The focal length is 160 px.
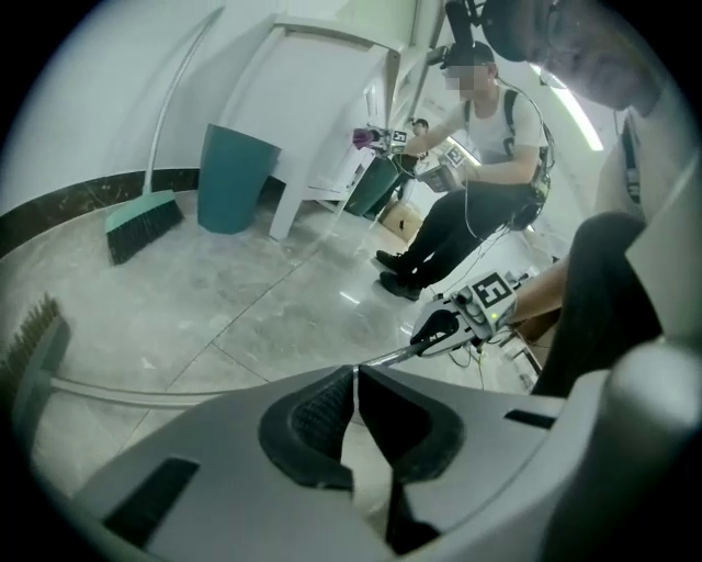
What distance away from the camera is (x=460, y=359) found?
0.63 meters

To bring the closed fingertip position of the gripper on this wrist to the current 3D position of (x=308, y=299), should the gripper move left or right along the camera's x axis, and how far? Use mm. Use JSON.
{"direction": "left", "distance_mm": 127}

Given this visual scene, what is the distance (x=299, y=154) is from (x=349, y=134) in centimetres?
24.0

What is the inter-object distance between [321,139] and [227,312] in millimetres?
526

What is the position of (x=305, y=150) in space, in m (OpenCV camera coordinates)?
(-0.150, -0.412, 0.432)

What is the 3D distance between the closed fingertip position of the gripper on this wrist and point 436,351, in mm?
196

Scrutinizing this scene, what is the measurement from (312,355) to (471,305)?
12.35 inches

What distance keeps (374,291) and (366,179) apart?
4.984 feet

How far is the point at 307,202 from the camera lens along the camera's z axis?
4.067 ft

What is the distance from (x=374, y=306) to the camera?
0.59 m

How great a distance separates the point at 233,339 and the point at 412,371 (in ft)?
1.49

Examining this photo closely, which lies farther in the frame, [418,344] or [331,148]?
[331,148]

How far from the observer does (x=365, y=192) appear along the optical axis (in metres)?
1.75

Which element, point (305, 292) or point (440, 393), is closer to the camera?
point (440, 393)

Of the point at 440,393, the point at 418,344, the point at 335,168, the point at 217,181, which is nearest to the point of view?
the point at 440,393

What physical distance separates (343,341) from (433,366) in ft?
1.15

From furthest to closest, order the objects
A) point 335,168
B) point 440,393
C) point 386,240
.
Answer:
point 386,240
point 335,168
point 440,393

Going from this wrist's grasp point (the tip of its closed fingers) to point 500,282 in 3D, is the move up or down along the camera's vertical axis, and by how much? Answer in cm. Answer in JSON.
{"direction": "up", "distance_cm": 5.1}

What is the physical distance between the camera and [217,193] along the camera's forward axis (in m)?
0.34

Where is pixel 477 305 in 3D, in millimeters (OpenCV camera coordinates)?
(210, 41, 239)

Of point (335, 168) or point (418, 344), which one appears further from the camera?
point (335, 168)

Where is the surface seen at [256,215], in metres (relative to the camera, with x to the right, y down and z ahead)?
(-0.415, -0.282, 0.623)

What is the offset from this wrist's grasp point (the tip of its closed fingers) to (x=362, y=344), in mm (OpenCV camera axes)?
(17, 110, 305)

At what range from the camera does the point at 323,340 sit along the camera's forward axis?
1.169 ft

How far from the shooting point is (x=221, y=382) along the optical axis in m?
0.19

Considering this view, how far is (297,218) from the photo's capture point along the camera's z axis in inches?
33.14

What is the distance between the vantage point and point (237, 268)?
371 mm
